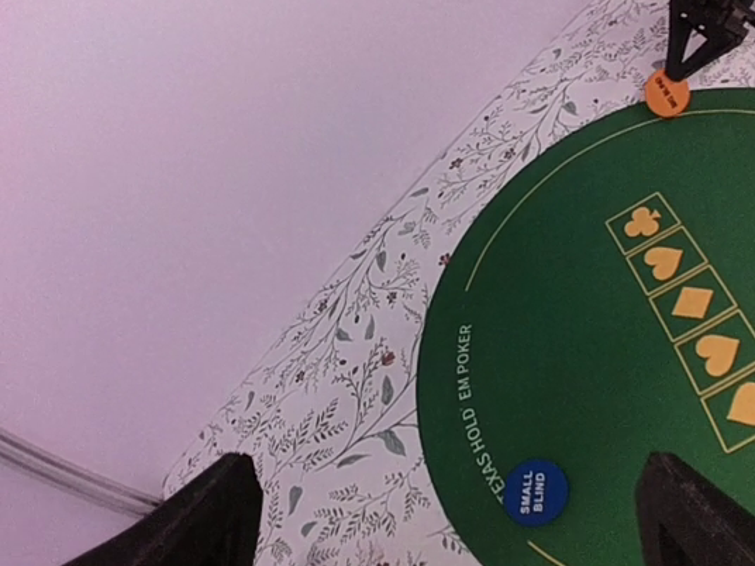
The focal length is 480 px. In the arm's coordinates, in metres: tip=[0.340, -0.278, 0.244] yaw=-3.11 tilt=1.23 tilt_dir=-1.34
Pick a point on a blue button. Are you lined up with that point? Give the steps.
Blue button: pixel (537, 490)
Spot straight below the gripper: (636, 542)
Offset right in the image ≈ -0.064 m
Offset up in the image ≈ 0.048 m
Image right, in the arm's axes = (cos(yaw), sin(yaw)) = (cos(-3.11), sin(-3.11)) = (-1.000, -0.032)
Image up, in the arm's axes = (-sin(yaw), cos(yaw)) = (0.032, -1.000)
Move = offset right × image right + offset up × image up = -0.064 × (-1.000, -0.032) + 0.048 × (0.032, -1.000) = (0.066, -0.046) m
New position = tip + move = (0.340, -0.278) + (0.066, -0.046) = (0.406, -0.324) m
Distance to move = √(0.066² + (-0.046)²) = 0.080 m
Lined up (within 0.02 m)? 0.080 ≥ 0.02, so no
